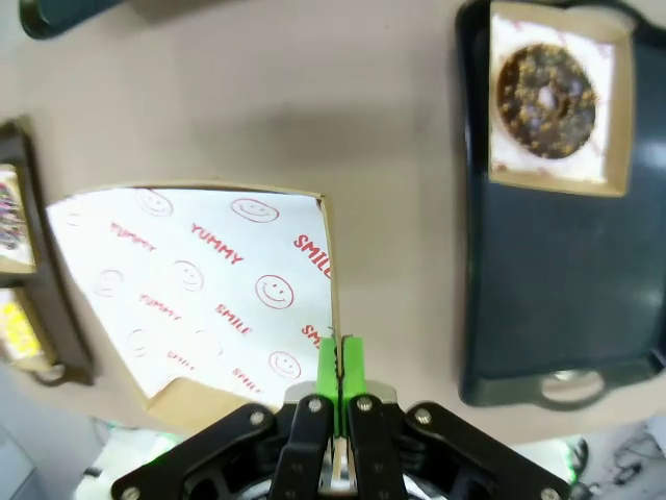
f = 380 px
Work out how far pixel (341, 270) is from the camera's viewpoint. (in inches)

I'd estimate 14.1 in.

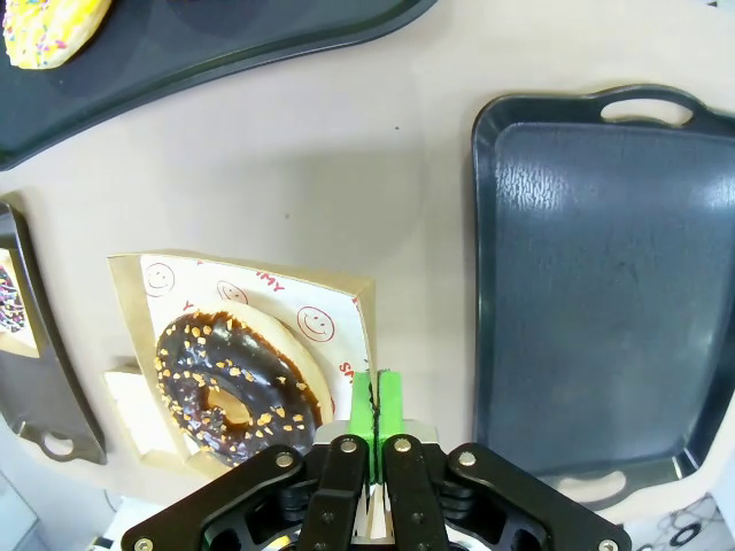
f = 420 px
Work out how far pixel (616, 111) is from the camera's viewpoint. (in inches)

I'd estimate 10.0 in.

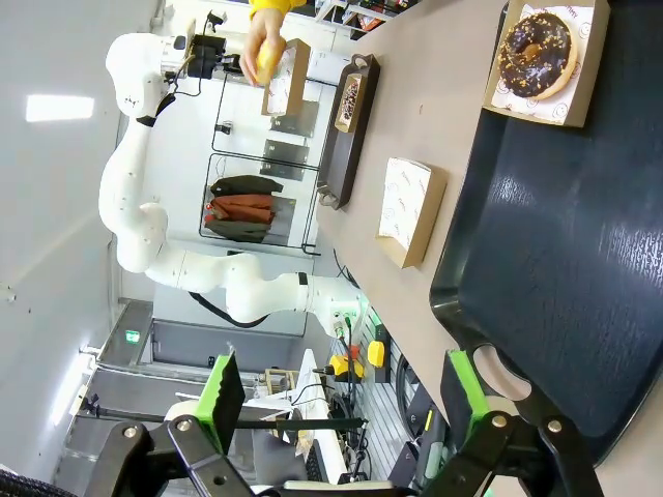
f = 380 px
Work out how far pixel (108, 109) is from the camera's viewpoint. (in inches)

I'd estimate 110.0 in.

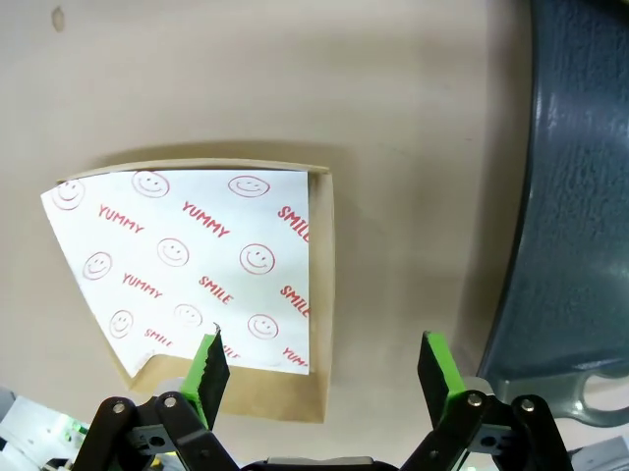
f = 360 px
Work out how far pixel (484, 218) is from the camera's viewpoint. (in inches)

I'd estimate 6.2 in.

